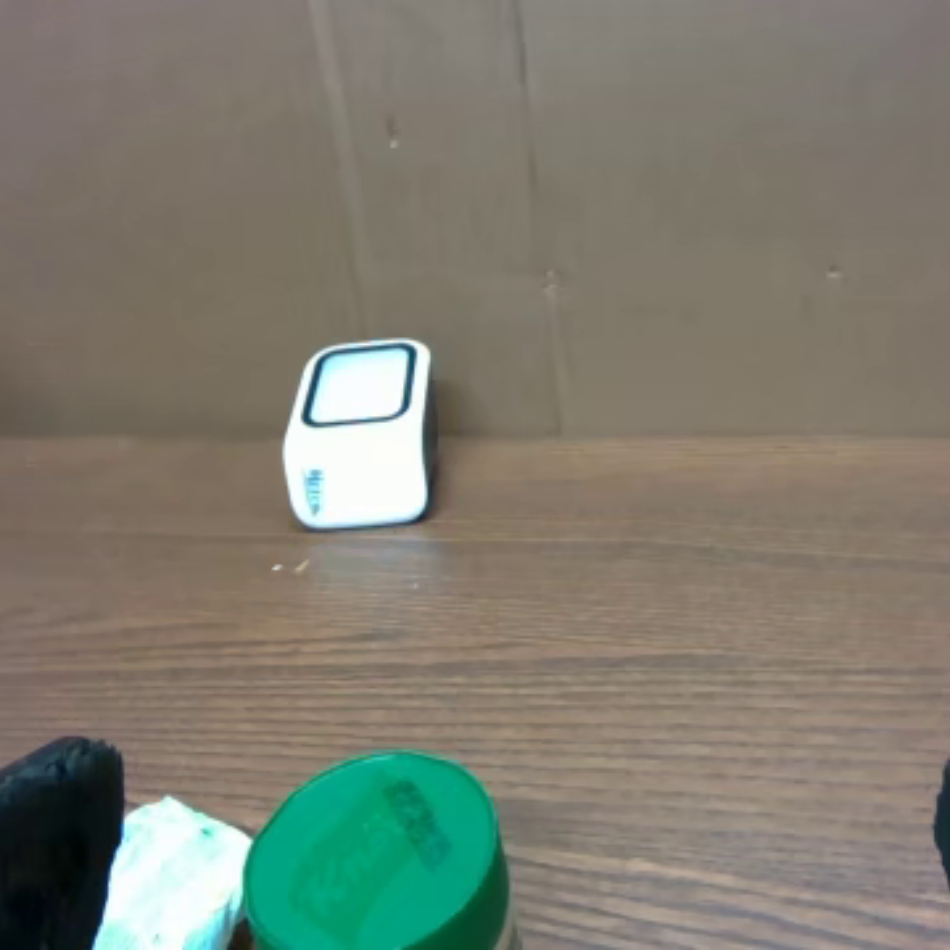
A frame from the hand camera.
(1) Sideways distance, fingertips to the jar located at (373,874) in centimeters?
Solution: 4.0 cm left.
(2) what's the forward distance to the jar located at (373,874) from the fingertips along the approach axis
Give it in centimeters.
Solution: 7.9 cm.
